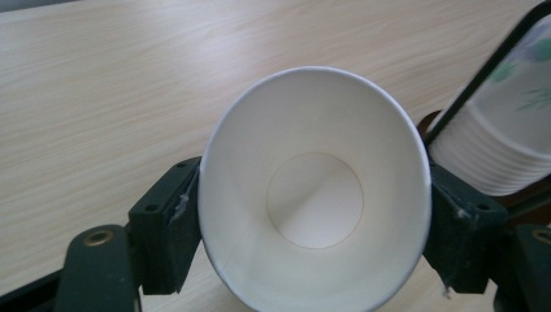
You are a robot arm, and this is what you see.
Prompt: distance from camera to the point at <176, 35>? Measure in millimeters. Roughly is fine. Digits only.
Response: 279

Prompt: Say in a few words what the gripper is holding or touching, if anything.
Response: A white paper cup

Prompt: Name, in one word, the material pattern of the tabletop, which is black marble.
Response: Wood-grain

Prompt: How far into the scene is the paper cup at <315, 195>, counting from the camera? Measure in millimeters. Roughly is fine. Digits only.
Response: 120

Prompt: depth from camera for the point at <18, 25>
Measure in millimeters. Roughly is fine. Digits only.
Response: 263

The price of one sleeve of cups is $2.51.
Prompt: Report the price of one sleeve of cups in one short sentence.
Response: One sleeve of cups costs $2.51.

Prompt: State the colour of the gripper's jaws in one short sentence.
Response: The gripper's jaws are black.

